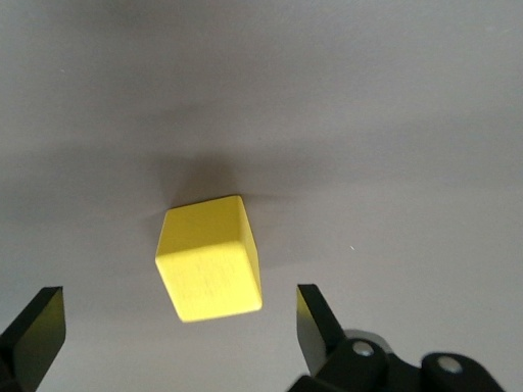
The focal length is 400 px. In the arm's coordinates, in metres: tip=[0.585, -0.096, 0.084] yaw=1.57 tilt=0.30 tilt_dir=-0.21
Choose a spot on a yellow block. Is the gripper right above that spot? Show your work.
Yellow block: pixel (207, 258)
Where the gripper would land: (197, 182)
Gap right in the picture: about 0.009 m
Gap up in the picture: about -0.019 m
Picture right, in the arm's axes = (cos(yaw), sin(yaw)) = (cos(1.57), sin(1.57)) = (0.001, 1.000)
Picture up, in the arm's axes = (-sin(yaw), cos(yaw)) = (-1.000, 0.001)
Move = gap right * picture right + gap up * picture up = 0.009 * (0.001, 1.000) + (-0.019) * (-1.000, 0.001) = (0.019, 0.009) m
Goal = tip + move = (0.585, -0.096) + (0.019, 0.009) = (0.604, -0.087) m
Length of the move = sqrt(0.019^2 + 0.009^2) = 0.021 m
Lined up (within 0.02 m)? 0.021 >= 0.02, so no
